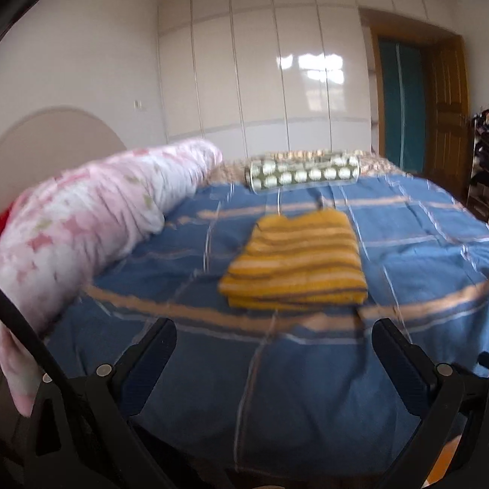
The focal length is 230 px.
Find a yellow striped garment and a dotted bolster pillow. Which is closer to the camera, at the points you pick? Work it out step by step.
Yellow striped garment: pixel (302, 262), depth ≈ 32.7 cm
Dotted bolster pillow: pixel (300, 169), depth ≈ 74.8 cm
Compare the depths: 32.7 < 74.8
Answer: yellow striped garment
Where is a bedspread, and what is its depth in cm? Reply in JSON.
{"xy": [286, 394], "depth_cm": 20.6}
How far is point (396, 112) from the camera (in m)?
2.438
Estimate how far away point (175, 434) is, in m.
0.169
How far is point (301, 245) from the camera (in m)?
0.360
